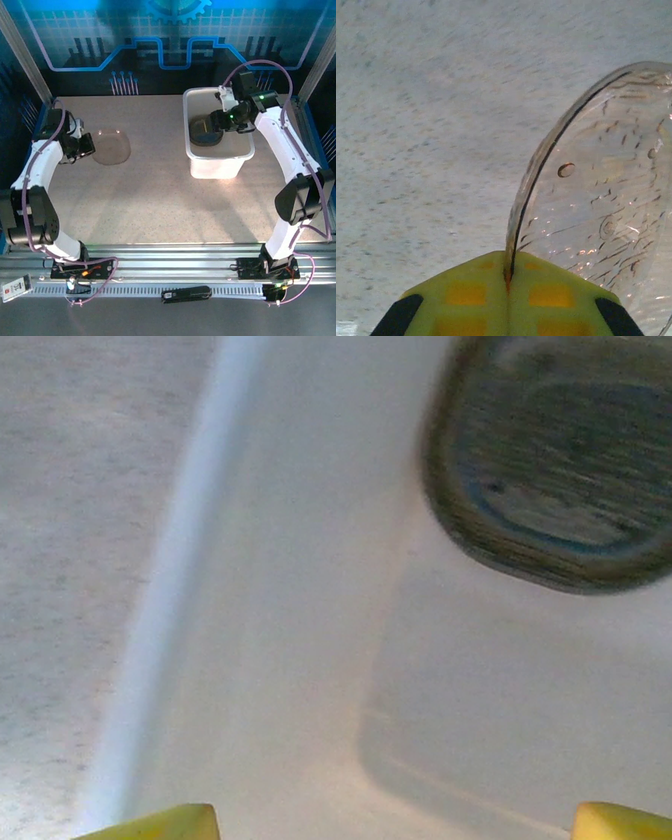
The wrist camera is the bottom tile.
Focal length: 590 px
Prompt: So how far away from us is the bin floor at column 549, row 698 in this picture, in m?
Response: About 0.294 m

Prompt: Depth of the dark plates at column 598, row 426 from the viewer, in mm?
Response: About 280 mm

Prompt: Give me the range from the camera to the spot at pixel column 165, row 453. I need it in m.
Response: About 0.391 m

